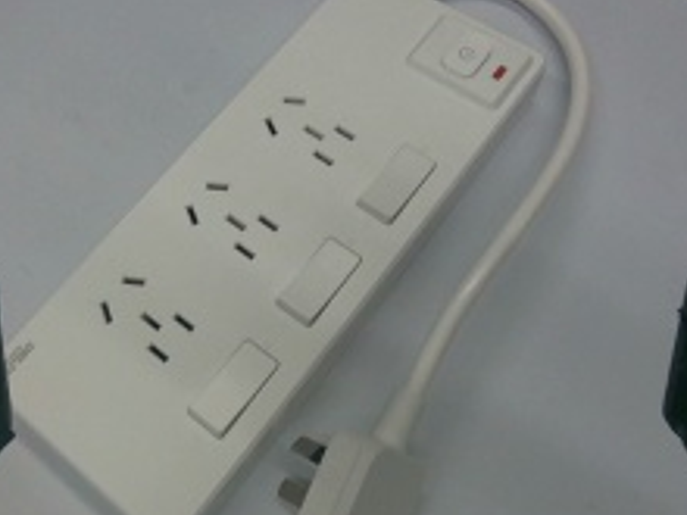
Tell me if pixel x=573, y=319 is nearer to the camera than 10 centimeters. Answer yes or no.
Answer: no
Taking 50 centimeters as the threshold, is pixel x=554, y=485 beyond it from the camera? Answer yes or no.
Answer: no
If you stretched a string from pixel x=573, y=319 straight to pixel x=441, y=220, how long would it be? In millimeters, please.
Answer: about 56 millimeters
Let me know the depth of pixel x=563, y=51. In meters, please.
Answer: about 0.29 meters
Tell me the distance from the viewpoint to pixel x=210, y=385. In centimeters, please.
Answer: about 21 centimeters
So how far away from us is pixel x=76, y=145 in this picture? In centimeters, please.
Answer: about 27 centimeters
